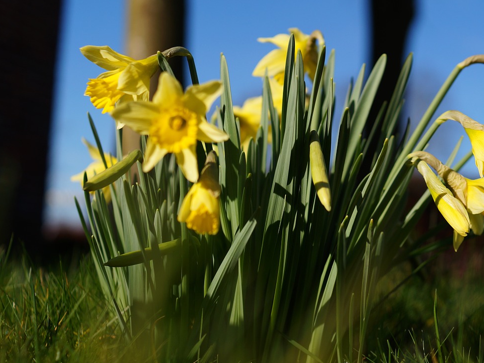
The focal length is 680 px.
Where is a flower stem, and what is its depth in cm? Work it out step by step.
Location: (431, 111)
Edge pixels: (404, 157), (460, 63)
Size in pixels = √((460 - 404)² + (157 - 63)²) = 109 px
True size ≈ 6.6 cm
Distance from the camera = focal length × true size / size in pixels = 680 × 6.6 / 109 = 41.2 cm
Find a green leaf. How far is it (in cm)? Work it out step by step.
Location: (140, 258)
Edge pixels: (104, 264), (181, 244)
Size in pixels = √((181 - 104)² + (264 - 244)²) = 80 px
True size ≈ 4.0 cm
Distance from the camera = focal length × true size / size in pixels = 680 × 4.0 / 80 = 34.0 cm
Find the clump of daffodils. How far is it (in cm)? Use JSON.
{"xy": [282, 200], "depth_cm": 37.7}
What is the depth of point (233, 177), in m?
0.380
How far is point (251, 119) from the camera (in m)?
0.464
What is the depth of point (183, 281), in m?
0.375
